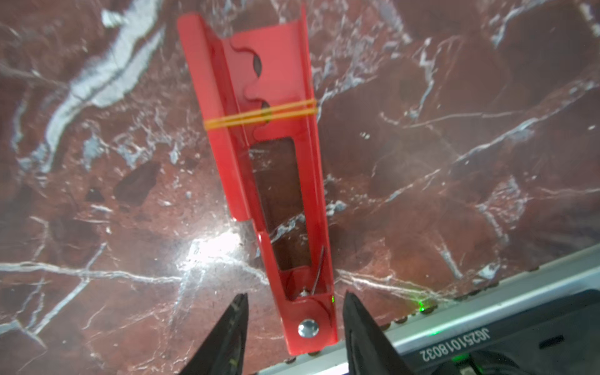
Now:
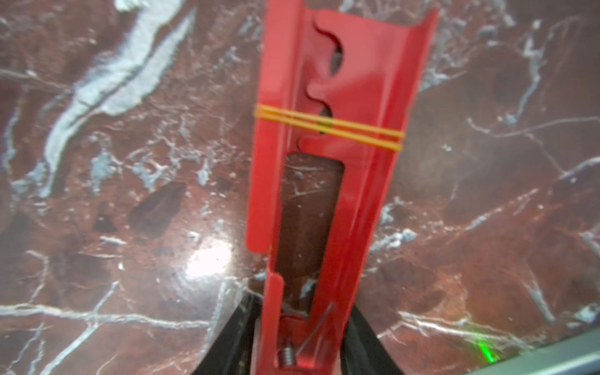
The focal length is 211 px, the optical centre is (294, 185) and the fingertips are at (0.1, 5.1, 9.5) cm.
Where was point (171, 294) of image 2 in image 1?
[149, 253]
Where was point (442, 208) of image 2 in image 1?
[365, 184]
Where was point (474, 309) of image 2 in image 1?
[397, 268]
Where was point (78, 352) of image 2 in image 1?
[73, 303]
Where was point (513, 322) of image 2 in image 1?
[430, 279]
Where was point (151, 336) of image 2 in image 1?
[134, 289]
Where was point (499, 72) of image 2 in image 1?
[402, 77]
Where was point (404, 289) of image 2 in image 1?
[339, 250]
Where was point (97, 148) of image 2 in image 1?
[88, 133]
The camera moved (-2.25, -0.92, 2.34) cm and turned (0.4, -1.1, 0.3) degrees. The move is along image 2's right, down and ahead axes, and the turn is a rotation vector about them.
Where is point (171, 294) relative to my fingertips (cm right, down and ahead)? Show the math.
In image 1: (149, 253)
Lens distortion: small
Without the rotation = (149, 253) rotated by (-0.4, 1.1, -0.3) degrees = (155, 254)
Shift in y = 254 - 294 = -40 px
Pixels from centre = 254 - 185 = 69 px
Depth = (focal length × move down - pixels from centre × move ahead) / shift = (211 × (-0.92) - 69 × 2.34) / (-40) = (-194.12 - 161.46) / (-40) = -355.58 / (-40) = 8.9 cm
Right of the camera ≈ -5.2 cm
Down from the camera ≈ 4.3 cm
From the fingertips = (right, down, depth) - fingertips = (-5.2, 4.3, 8.9) - (0.1, 5.1, 9.5) = (-5.3, -0.8, -0.6) cm
Would closing now pinch that exact spot? no
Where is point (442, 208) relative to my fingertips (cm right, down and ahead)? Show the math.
In image 1: (365, 184)
Lens distortion: small
Without the rotation = (365, 184) rotated by (-0.4, 1.1, -0.3) degrees = (370, 185)
Shift in x = 370 - 442 = -72 px
Pixels from centre = 370 - 294 = 76 px
Depth = (focal length × move right - pixels from centre × move ahead) / shift = (211 × (-2.25) - 76 × 2.34) / (-72) = (-474.75 - 177.84) / (-72) = -652.59 / (-72) = 9.1 cm
Right of the camera = (x - centre x) × depth / focal length = (442 - 294) × 9.1 / 211 = 6.4 cm
Down from the camera = (y - centre y) × depth / focal length = (208 - 185) × 9.1 / 211 = 1.0 cm
From the fingertips = (right, down, depth) - fingertips = (6.4, 1.0, 9.1) - (0.1, 5.1, 9.5) = (6.3, -4.1, -0.4) cm
Would closing now pinch that exact spot? no
